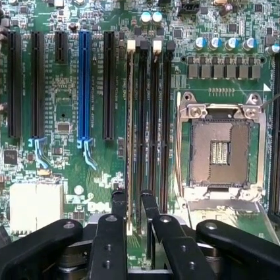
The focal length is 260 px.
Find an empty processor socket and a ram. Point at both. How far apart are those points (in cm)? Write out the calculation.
Empty processor socket: pixel (220, 151), depth ≈ 22.0 cm
Ram: pixel (130, 128), depth ≈ 22.1 cm
Gap in the image plane ≈ 7.9 cm
Depth gap = 22.1 - 22.0 = 0.1 cm
Distance = √(gap in the image plane² + depth gap²) = √(7.9² + 0.1²) = 7.9 cm
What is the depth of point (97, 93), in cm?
22.3
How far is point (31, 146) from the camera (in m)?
0.212
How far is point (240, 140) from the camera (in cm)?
21.9
